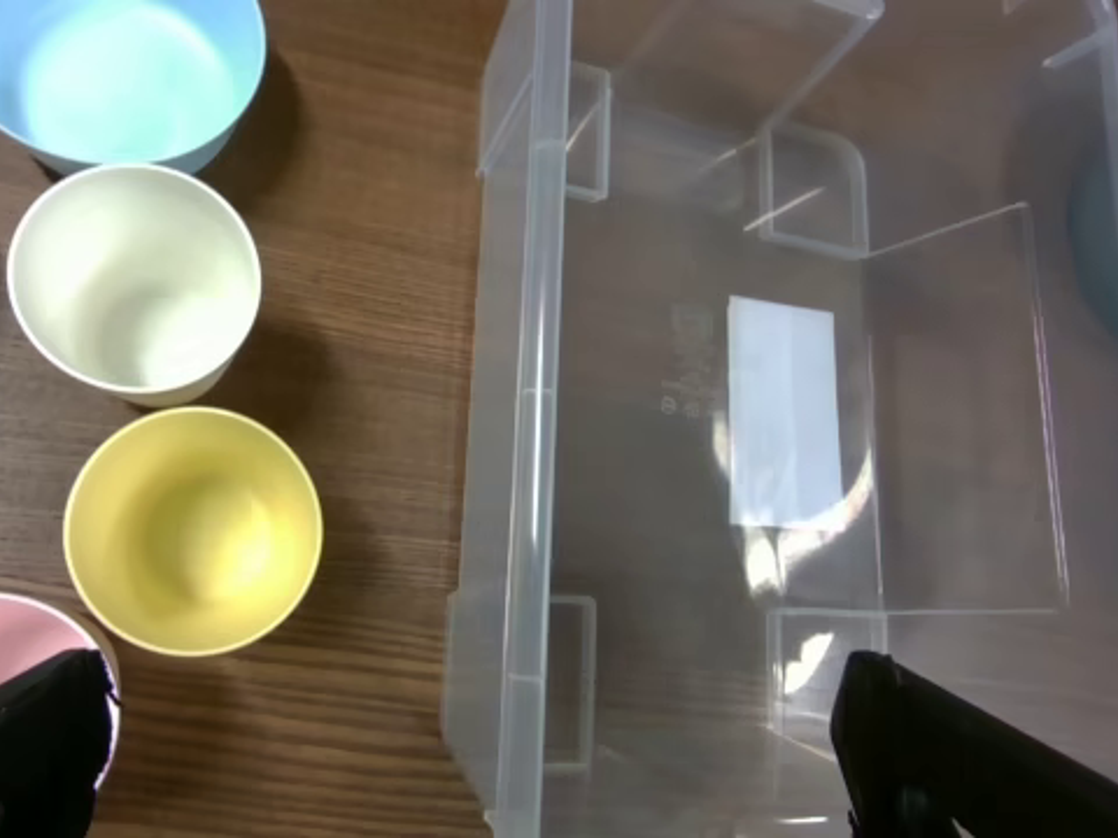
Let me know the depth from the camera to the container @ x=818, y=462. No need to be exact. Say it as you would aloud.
Four hundred seven millimetres.
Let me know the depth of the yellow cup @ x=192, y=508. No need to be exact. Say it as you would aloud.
Three hundred eight millimetres.
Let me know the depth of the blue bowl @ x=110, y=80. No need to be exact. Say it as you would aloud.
Three hundred thirty-one millimetres.
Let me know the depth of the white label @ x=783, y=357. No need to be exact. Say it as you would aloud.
Four hundred eleven millimetres.
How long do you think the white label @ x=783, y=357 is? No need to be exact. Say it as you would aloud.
One hundred twenty millimetres.
